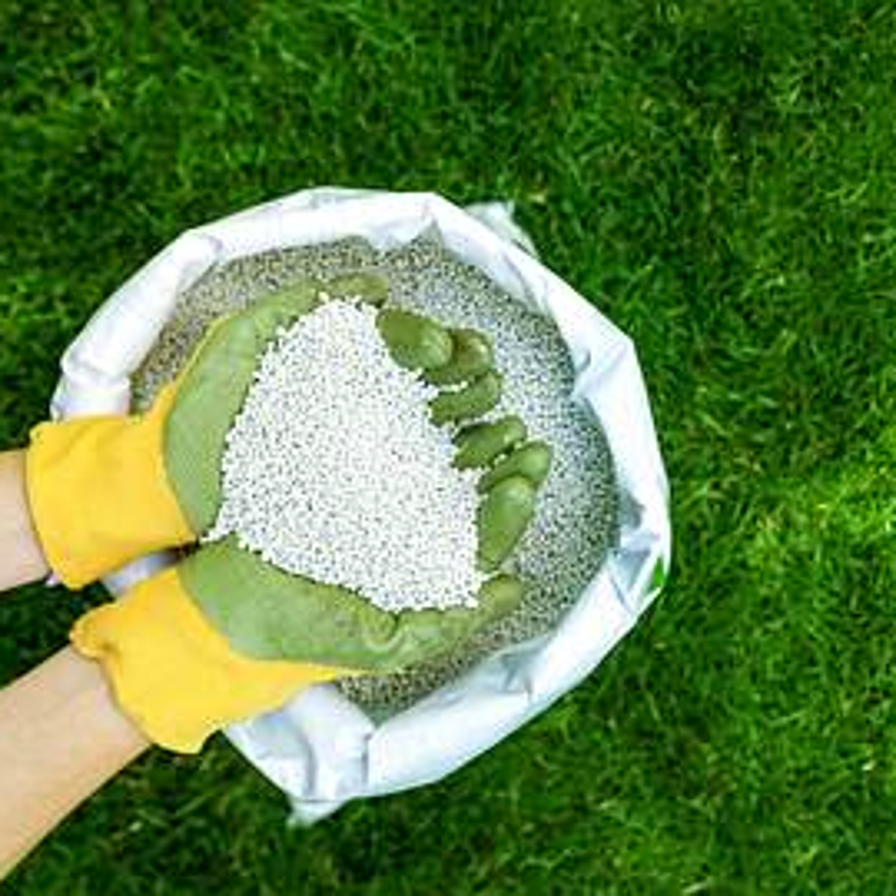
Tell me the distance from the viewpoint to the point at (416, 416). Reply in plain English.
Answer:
Around 146 cm.
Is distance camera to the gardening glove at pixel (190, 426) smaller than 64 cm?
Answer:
No
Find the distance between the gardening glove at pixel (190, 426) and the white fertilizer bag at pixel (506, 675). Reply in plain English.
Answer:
Close to 20 cm.
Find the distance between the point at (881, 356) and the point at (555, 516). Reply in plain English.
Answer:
Best guess: 23 cm.
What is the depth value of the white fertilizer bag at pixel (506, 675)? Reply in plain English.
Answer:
The white fertilizer bag at pixel (506, 675) sits about 148 cm away.
